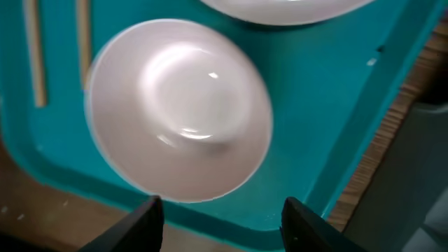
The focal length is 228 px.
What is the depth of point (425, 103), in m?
0.162
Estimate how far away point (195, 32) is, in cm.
13.3
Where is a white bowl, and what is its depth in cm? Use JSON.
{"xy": [178, 105], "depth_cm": 18.1}
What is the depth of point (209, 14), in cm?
16.3
